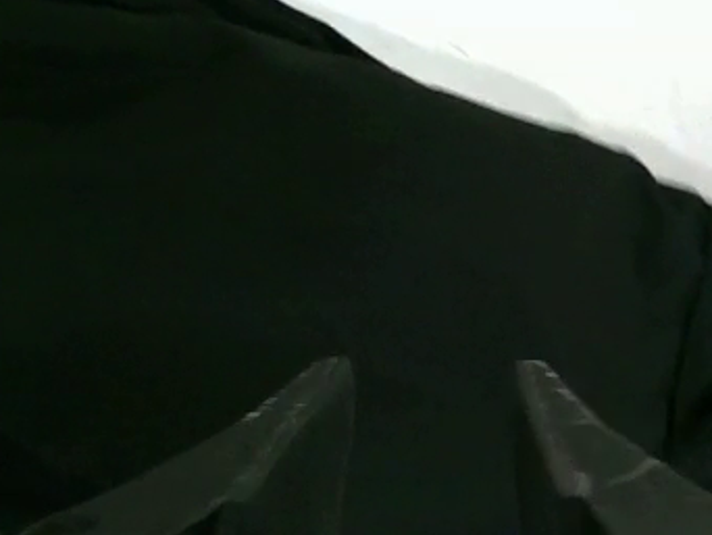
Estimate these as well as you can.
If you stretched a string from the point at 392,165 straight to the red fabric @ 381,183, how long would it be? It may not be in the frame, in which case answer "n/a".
n/a

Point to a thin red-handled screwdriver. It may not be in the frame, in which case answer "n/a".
n/a

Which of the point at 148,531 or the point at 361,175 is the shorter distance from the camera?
the point at 148,531

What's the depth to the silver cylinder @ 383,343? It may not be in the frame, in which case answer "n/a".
n/a

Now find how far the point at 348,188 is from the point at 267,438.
0.161 m

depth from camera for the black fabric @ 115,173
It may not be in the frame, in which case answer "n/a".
0.240 m

